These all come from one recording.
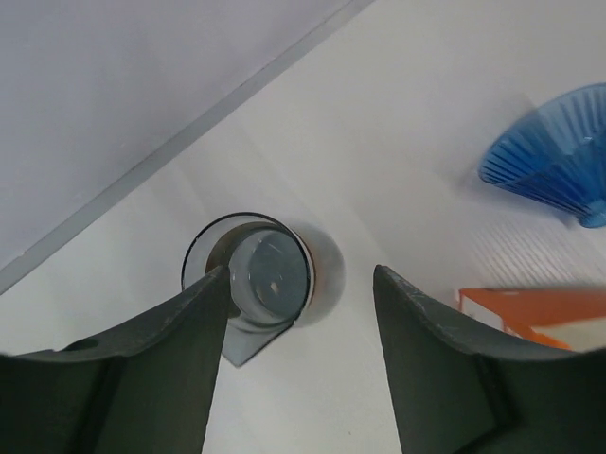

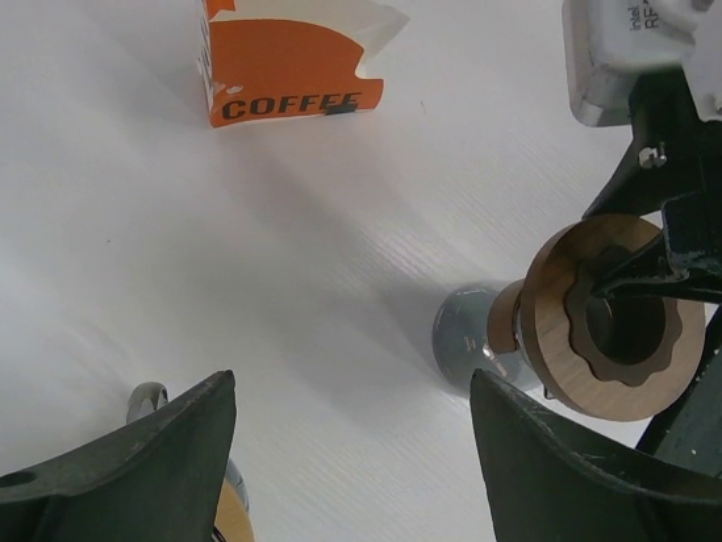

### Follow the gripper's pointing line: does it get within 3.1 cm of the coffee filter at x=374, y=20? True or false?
True

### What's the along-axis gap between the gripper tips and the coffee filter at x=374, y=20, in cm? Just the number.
23.7

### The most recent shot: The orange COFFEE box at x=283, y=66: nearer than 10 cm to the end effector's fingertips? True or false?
False

